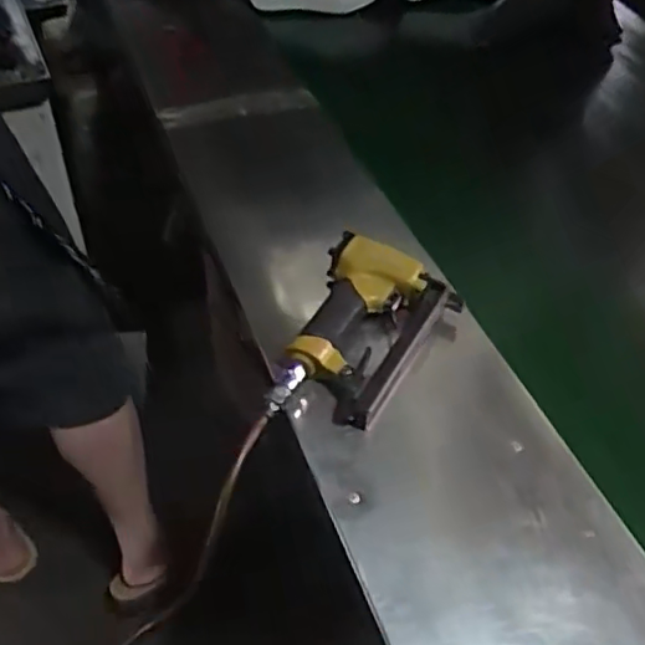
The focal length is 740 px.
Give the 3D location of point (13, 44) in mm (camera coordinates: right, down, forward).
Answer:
(-461, -416, 1131)

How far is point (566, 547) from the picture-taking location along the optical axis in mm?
571

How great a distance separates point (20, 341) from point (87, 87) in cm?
60.7

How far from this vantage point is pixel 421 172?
1648 millimetres

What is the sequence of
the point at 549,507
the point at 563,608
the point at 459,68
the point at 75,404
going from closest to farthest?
the point at 563,608 < the point at 549,507 < the point at 75,404 < the point at 459,68

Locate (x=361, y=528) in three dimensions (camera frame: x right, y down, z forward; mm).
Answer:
(31, 165, 587)

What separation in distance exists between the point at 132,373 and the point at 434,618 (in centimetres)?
69.1

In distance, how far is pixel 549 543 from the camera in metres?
0.570

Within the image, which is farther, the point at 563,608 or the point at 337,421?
the point at 337,421

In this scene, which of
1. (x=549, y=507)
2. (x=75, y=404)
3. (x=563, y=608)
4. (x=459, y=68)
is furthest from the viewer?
(x=459, y=68)

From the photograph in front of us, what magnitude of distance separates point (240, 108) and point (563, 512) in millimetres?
707

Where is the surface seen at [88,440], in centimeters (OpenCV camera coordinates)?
(-33.4, 16.9, 106.9)

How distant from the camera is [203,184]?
1.176 meters

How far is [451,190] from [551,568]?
4.193ft

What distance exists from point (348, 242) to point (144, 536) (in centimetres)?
68.0

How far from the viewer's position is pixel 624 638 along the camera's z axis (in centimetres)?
52.3

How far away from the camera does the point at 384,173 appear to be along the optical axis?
1.659 metres

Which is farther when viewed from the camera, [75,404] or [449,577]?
[75,404]

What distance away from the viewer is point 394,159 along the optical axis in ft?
5.340

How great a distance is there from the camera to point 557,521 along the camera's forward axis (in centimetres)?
58.9

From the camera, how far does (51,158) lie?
4.378 feet

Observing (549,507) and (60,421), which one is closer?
(549,507)

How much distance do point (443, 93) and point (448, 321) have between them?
2.717ft
